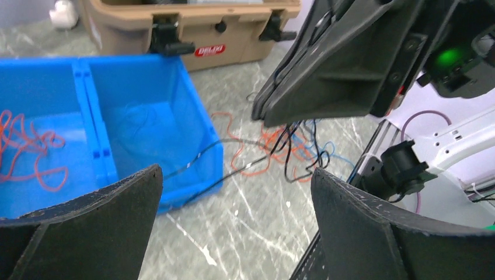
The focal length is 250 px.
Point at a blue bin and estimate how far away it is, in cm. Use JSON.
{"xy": [153, 125], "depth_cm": 47.4}
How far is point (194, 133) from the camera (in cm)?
42.9
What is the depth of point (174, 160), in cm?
44.8
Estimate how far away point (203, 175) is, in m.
0.435
